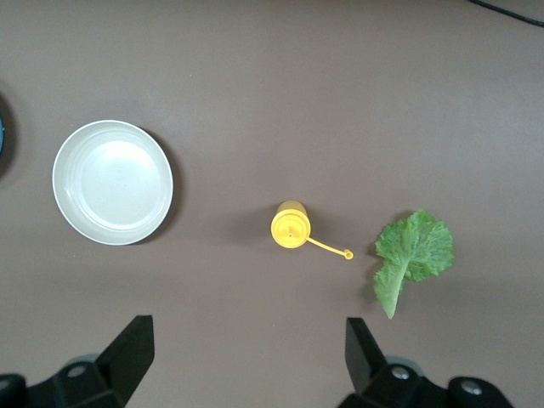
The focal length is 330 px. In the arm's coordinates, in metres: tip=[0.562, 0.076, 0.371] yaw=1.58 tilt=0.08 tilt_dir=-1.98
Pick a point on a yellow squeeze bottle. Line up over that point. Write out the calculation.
Yellow squeeze bottle: at (291, 229)
Spot straight below the gripper: (276, 239)
Offset right in the image ≈ 0.018 m
Offset up in the image ≈ 0.014 m
Image right, in the arm's axes = (cos(yaw), sin(yaw)) = (cos(1.58), sin(1.58)) = (-0.009, 1.000)
Image up, in the arm's axes = (-sin(yaw), cos(yaw)) = (-1.000, -0.009)
Move = offset right × image right + offset up × image up = 0.018 × (-0.009, 1.000) + 0.014 × (-1.000, -0.009) = (-0.014, 0.018) m
New position = tip + move = (0.562, 0.076) + (-0.014, 0.018) = (0.548, 0.094) m
Length of the move = √((-0.014)² + 0.018²) = 0.023 m
Lined up before the move (within 0.02 m)? 0.023 ≥ 0.02, so no
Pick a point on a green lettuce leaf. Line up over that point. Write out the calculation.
Green lettuce leaf: at (414, 246)
Spot straight below the gripper: (276, 239)
Offset right in the image ≈ 0.206 m
Offset up in the image ≈ -0.034 m
Image right, in the arm's axes = (cos(yaw), sin(yaw)) = (cos(1.58), sin(1.58)) = (-0.009, 1.000)
Image up, in the arm's axes = (-sin(yaw), cos(yaw)) = (-1.000, -0.009)
Move = offset right × image right + offset up × image up = 0.206 × (-0.009, 1.000) + (-0.034) × (-1.000, -0.009) = (0.032, 0.206) m
New position = tip + move = (0.562, 0.076) + (0.032, 0.206) = (0.594, 0.282) m
Length of the move = √(0.032² + 0.206²) = 0.208 m
Lined up before the move (within 0.02 m)? 0.208 ≥ 0.02, so no
